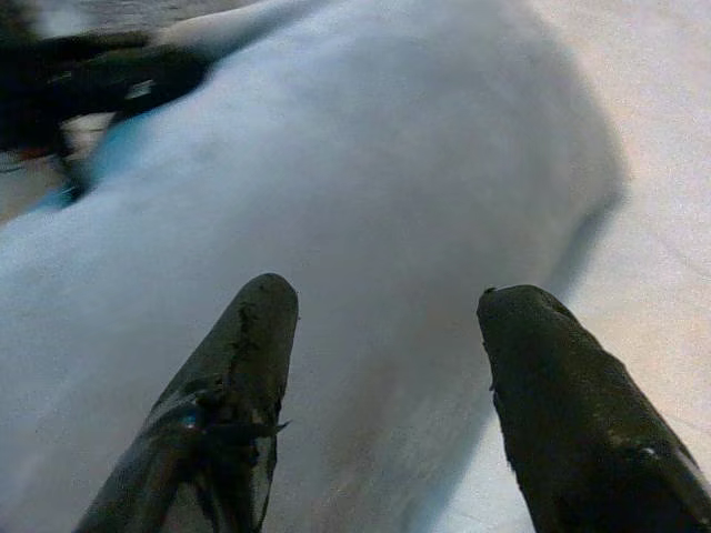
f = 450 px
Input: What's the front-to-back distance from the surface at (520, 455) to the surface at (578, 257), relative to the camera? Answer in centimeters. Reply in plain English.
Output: The difference in camera distance, the surface at (578, 257) minus the surface at (520, 455), is 23.1 cm.
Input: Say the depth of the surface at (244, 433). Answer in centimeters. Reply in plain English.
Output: From the lens, the surface at (244, 433) is about 6.5 cm away.
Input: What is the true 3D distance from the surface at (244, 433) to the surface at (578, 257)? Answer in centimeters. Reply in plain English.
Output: The actual distance between the surface at (244, 433) and the surface at (578, 257) is close to 29.5 cm.
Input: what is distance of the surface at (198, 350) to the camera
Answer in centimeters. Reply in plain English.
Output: The depth of the surface at (198, 350) is 7.3 cm.
